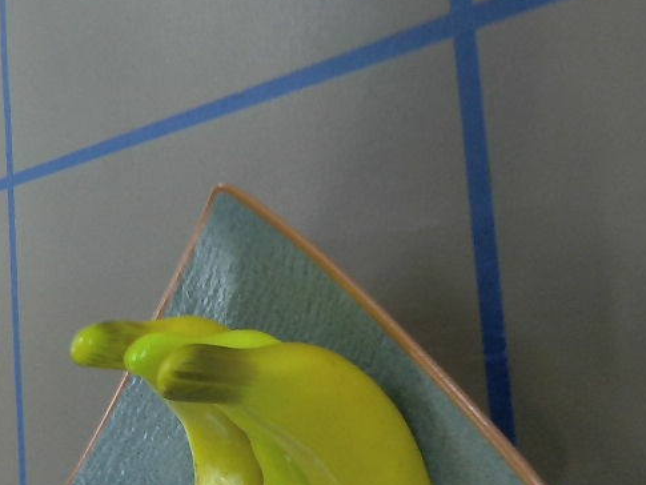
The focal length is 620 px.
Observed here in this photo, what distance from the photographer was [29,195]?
1.604 feet

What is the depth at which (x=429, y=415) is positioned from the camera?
0.212m

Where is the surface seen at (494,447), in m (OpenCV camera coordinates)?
(0.052, 0.062, 0.189)

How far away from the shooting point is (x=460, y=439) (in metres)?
0.202

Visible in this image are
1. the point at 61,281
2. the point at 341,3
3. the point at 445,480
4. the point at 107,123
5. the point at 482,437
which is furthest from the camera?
the point at 61,281

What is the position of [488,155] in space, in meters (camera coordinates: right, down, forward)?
(0.068, -0.036, 0.251)

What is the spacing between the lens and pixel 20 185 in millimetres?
498

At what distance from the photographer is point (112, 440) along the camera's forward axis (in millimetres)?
319

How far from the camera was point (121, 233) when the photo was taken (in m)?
0.413

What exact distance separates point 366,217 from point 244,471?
0.123m

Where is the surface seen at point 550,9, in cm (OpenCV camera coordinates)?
(8.7, -8.9, 23.4)

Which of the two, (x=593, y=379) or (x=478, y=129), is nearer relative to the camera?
(x=593, y=379)

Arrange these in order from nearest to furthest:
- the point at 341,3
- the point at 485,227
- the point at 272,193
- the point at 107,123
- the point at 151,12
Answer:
the point at 485,227 → the point at 341,3 → the point at 272,193 → the point at 151,12 → the point at 107,123

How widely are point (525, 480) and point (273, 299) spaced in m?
0.121

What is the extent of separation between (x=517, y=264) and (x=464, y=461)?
0.267ft

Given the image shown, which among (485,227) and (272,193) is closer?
(485,227)

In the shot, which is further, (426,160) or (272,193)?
(272,193)

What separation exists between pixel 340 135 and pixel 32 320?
322 mm

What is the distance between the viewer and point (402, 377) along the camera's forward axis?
21.7cm

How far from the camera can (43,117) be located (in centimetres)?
47.4

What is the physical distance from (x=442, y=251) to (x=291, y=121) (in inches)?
4.27

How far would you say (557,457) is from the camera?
0.237 m

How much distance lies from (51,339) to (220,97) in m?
0.245
